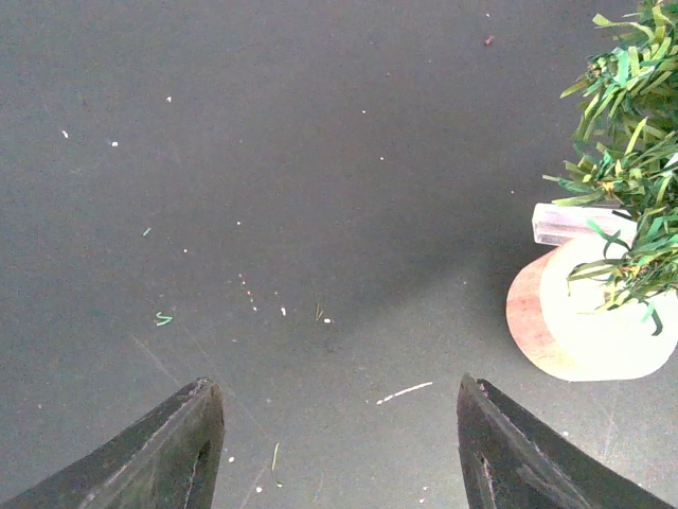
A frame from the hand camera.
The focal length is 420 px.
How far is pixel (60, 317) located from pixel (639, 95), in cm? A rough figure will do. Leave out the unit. 34
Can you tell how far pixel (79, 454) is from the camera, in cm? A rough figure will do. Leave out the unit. 26
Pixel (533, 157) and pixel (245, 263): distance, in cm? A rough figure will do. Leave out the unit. 25
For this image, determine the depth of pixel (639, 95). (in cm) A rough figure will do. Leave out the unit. 12
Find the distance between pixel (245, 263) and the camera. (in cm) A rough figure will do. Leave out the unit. 31
